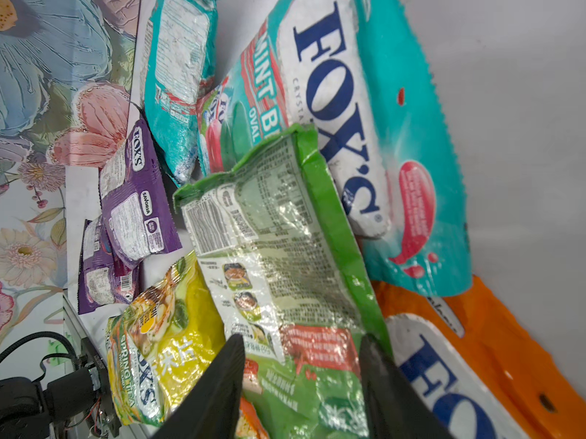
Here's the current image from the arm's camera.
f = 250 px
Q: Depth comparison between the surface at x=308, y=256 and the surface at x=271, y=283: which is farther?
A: surface at x=271, y=283
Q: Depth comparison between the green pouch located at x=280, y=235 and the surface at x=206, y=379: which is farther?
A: green pouch located at x=280, y=235
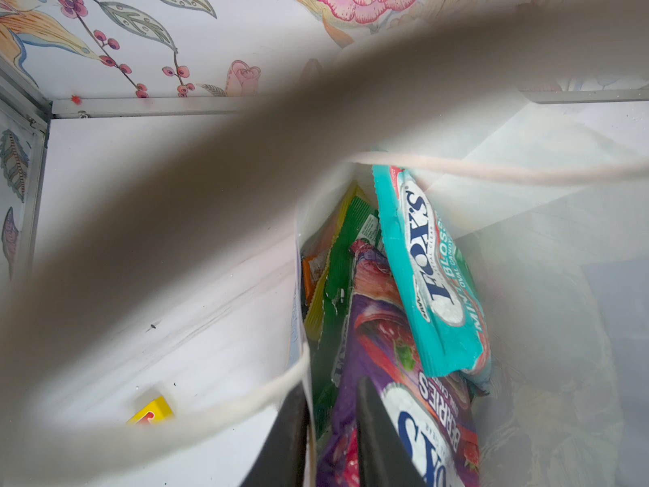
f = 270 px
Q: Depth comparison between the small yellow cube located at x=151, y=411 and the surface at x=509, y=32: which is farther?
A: surface at x=509, y=32
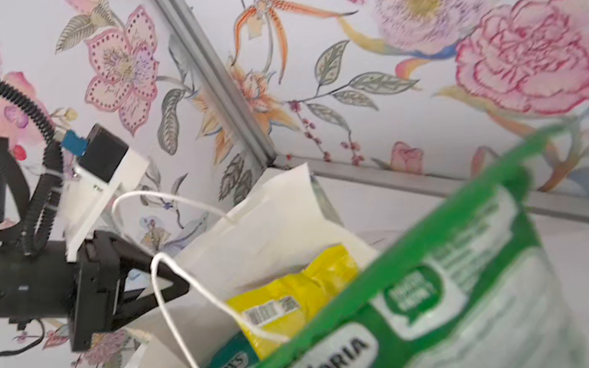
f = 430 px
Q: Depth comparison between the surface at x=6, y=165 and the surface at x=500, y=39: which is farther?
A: surface at x=500, y=39
